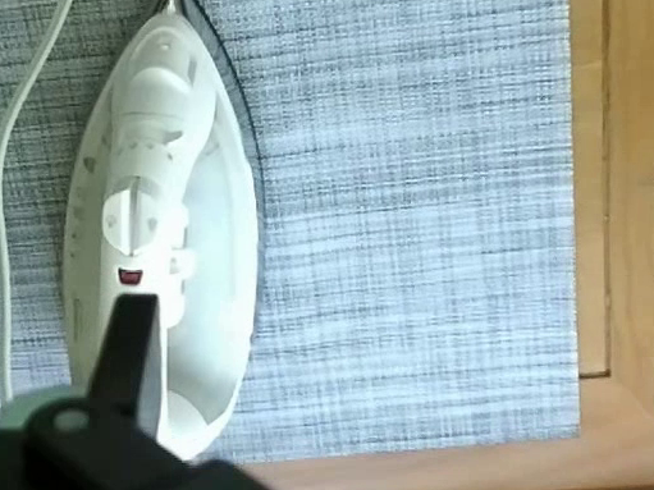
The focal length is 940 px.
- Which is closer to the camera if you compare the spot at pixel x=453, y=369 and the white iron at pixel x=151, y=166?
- The white iron at pixel x=151, y=166.
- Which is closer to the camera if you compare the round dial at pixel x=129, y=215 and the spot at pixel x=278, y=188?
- The round dial at pixel x=129, y=215.
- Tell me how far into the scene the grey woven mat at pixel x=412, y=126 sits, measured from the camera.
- 53.4 cm.
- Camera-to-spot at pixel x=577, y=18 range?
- 51.8 cm.
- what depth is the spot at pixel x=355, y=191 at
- 54.7 cm.
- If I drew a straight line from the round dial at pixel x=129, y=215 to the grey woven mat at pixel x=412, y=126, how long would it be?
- 18.9 cm.
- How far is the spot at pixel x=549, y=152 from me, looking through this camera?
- 54.1 cm.
